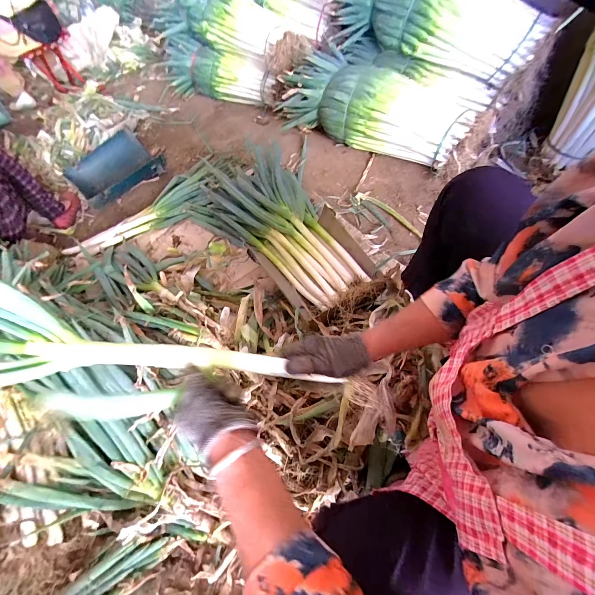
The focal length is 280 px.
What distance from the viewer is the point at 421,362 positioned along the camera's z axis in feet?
1.874

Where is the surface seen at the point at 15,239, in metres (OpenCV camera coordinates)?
(-0.902, -0.188, 0.921)

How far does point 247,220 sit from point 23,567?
3.003 feet

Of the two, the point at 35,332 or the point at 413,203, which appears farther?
the point at 413,203

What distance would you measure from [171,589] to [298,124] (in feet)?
5.327

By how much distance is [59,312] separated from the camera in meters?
0.780

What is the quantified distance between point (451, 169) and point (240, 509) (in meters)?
1.179

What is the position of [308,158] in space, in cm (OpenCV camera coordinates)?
(5.1, -62.9, 127.4)

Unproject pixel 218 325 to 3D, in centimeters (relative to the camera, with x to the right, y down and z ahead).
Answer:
(-22.0, 7.9, 78.9)

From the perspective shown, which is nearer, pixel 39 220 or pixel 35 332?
pixel 35 332

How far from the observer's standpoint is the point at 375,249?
964mm

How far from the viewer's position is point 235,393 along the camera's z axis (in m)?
0.348

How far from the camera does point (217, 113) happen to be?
176.8 cm

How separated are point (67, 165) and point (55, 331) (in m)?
1.485

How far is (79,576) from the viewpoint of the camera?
53.3 cm

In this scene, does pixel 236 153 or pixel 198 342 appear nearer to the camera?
pixel 198 342

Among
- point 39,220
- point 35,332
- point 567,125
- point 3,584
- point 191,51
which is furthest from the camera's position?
point 191,51

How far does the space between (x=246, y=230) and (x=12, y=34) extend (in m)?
1.791

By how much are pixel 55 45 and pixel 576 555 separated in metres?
2.682

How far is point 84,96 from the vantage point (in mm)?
1576

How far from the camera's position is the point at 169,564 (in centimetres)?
60.8

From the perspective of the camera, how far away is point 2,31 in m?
1.460

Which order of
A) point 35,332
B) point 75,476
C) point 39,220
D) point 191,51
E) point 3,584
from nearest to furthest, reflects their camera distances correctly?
point 35,332 → point 3,584 → point 75,476 → point 39,220 → point 191,51
